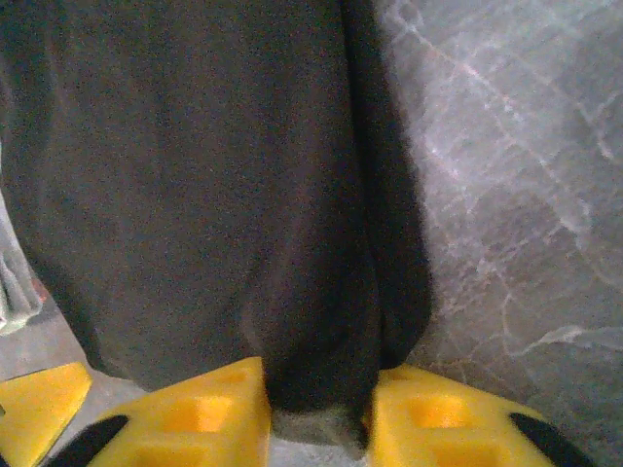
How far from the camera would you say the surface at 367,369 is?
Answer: The distance between the lens and the surface at 367,369 is 8.2 cm.
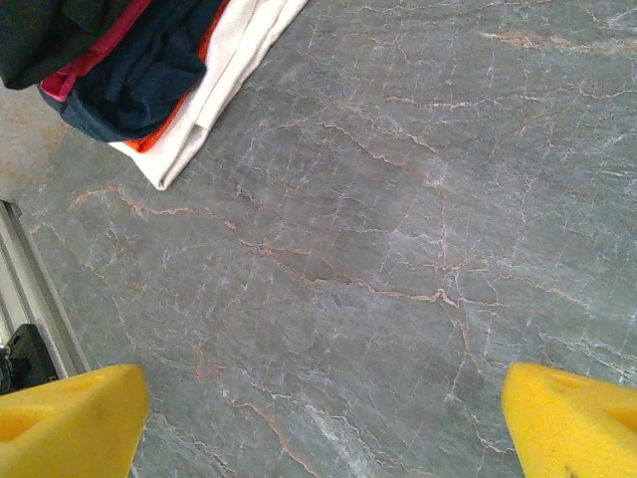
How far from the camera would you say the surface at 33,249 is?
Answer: The distance between the lens and the surface at 33,249 is 42.2 cm.
